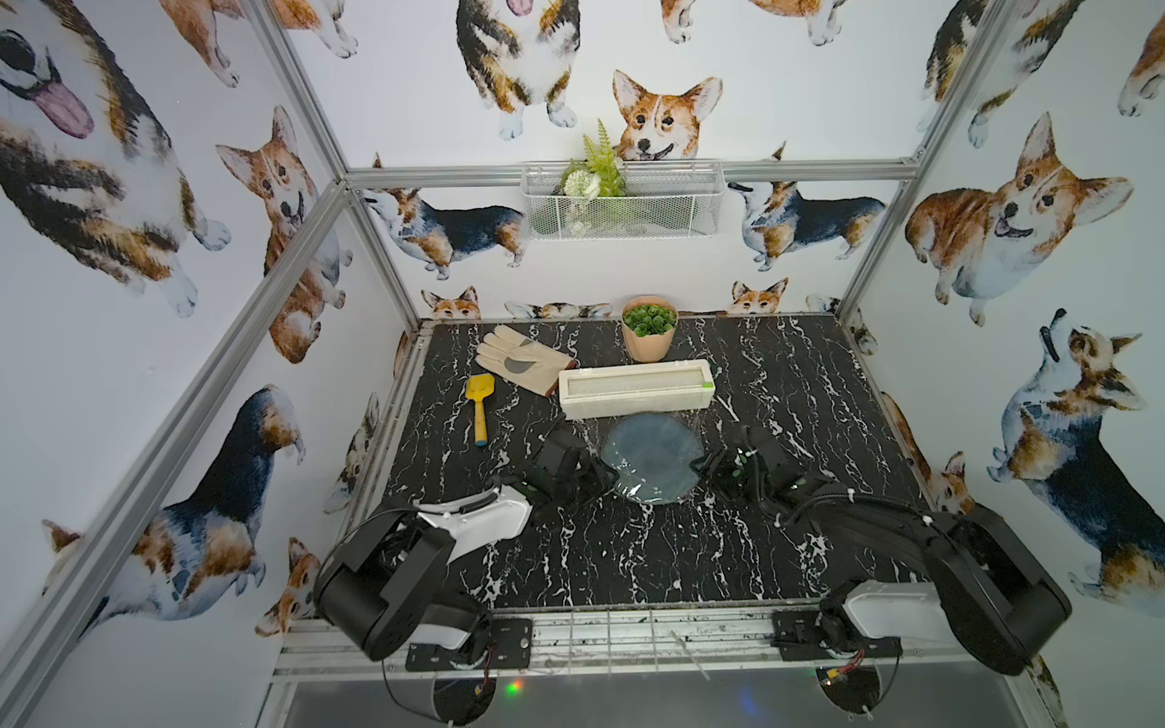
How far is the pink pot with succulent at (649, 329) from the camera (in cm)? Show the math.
True size ≈ 12.4 cm
Endpoints: (622, 329), (676, 329)
Size in the image = 676 − 622 = 54 px
Focal length ≈ 450 px
Depth = focal length × true size ÷ size in the image = 450 × 12.4 ÷ 54 = 103.3 cm
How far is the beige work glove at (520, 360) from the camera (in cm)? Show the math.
True size ≈ 12.3 cm
Endpoints: (511, 381), (530, 339)
Size in the image = √((530 − 511)² + (381 − 339)²) = 46 px
Depth = focal length × true size ÷ size in the image = 450 × 12.3 ÷ 46 = 120.3 cm
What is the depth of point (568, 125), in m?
0.890
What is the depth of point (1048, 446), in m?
0.707
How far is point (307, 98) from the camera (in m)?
0.812
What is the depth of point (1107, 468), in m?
0.615
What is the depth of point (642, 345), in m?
1.074
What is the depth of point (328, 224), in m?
0.875
